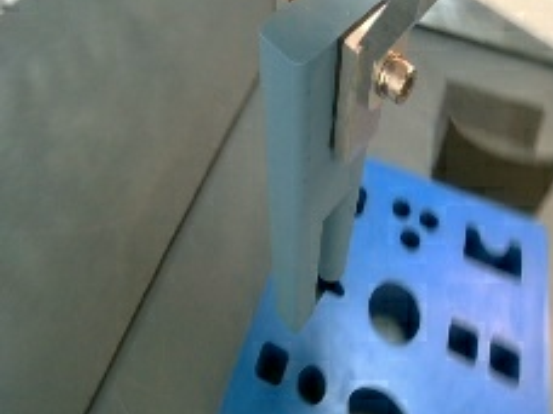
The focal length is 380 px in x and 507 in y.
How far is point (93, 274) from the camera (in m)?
0.331
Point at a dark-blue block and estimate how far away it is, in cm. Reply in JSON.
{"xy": [428, 371], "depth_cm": 29.0}
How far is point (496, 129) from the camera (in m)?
0.471
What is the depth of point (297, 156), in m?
0.134
